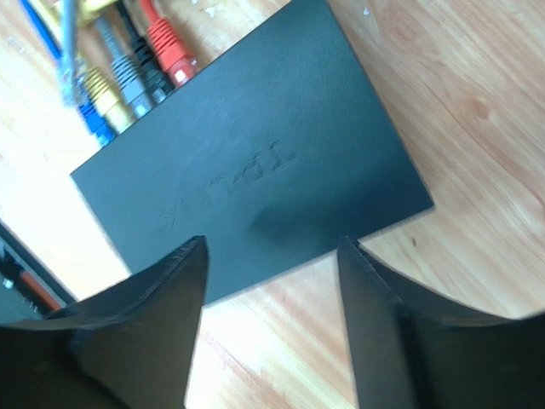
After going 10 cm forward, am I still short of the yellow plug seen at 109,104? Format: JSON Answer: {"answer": false}
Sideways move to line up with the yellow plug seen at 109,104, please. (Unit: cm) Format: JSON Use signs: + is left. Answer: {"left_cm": 8.3}
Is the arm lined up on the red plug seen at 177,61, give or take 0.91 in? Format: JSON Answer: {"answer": false}
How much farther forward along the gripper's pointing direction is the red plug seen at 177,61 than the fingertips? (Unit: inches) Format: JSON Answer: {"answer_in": 3.1}
